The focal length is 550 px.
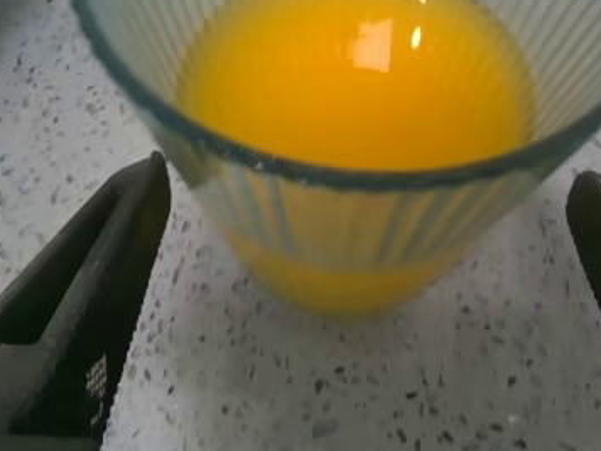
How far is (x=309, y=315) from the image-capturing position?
0.532 ft

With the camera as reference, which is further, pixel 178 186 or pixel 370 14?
pixel 178 186

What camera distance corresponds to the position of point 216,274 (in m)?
0.167

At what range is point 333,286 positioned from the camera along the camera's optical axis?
111 millimetres

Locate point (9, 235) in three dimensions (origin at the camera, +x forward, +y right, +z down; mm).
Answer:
(174, -90, 3)

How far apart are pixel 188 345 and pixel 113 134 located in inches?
3.01

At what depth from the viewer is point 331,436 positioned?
0.493ft

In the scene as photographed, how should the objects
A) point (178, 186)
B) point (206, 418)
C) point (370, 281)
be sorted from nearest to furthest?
1. point (370, 281)
2. point (206, 418)
3. point (178, 186)

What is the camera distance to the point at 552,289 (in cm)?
16.3

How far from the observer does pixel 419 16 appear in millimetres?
124

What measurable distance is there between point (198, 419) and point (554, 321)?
0.348 ft

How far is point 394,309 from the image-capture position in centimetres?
16.2

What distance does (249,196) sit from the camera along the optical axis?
0.072m

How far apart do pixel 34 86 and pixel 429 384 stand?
6.46 inches

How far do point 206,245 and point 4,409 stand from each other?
4.04 inches

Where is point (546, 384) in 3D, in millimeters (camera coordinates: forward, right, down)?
(153, 70, 45)

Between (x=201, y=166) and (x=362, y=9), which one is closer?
(x=201, y=166)

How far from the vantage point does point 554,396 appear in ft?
0.499

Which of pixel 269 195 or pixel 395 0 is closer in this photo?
pixel 269 195

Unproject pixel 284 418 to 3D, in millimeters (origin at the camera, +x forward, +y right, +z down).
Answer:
(152, -4, 53)

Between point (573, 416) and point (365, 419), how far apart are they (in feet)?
0.189

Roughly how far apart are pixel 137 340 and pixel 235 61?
0.086 meters

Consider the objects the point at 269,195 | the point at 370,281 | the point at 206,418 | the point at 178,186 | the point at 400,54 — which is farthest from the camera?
the point at 178,186
